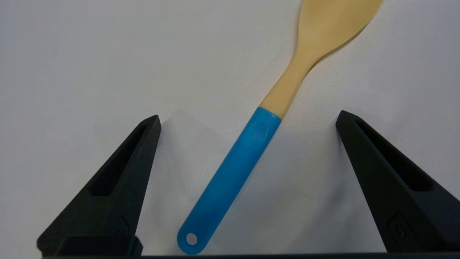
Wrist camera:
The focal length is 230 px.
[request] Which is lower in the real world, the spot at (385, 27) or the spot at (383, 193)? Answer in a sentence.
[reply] Of the spot at (385, 27) and the spot at (383, 193), the spot at (385, 27) is lower.
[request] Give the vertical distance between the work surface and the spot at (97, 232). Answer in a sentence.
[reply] The spot at (97, 232) is 5.7 centimeters above the work surface.
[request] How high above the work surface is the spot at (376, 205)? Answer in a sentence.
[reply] Measured up from the work surface, the spot at (376, 205) is at 2.7 centimeters.
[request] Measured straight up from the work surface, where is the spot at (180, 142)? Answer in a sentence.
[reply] The spot at (180, 142) is 0.0 centimeters above the work surface.
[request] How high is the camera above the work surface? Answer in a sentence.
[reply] The lens's height over the work surface is 11.9 centimeters.
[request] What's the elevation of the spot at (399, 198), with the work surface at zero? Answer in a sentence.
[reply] Measured up from the work surface, the spot at (399, 198) is at 4.0 centimeters.
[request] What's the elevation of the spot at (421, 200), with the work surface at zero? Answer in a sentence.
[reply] Relative to the work surface, the height of the spot at (421, 200) is 4.5 centimeters.
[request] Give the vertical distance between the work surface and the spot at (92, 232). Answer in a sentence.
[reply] The spot at (92, 232) is 5.7 centimeters above the work surface.
